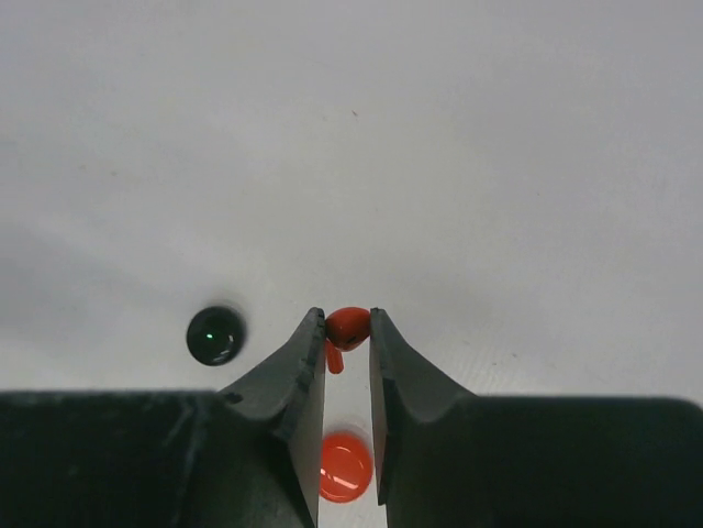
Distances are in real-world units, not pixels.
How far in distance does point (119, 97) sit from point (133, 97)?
0.62 inches

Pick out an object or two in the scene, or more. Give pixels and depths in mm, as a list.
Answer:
- tiny red comma-shaped plastic earbud (348, 326): 139 mm

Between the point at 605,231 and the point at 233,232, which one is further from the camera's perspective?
the point at 233,232

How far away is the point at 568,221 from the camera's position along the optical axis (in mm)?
342

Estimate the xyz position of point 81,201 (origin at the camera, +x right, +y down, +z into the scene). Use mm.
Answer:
(-261, -63, 407)

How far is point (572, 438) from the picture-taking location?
0.032 m

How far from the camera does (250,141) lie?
394mm

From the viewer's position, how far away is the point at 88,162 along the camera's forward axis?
0.414 meters

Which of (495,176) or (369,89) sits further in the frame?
(369,89)

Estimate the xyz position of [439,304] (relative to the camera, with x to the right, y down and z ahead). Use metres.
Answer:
(0.070, 0.030, 0.345)

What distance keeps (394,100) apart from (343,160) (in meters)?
0.071

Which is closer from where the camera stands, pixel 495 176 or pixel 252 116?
pixel 495 176

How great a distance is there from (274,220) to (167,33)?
23.3 cm

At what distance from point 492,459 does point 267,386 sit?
0.189ft

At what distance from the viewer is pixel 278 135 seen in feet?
1.282

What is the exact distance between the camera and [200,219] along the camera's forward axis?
1.270ft

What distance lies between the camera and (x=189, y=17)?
1.401ft

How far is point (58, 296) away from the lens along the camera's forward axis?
0.393m
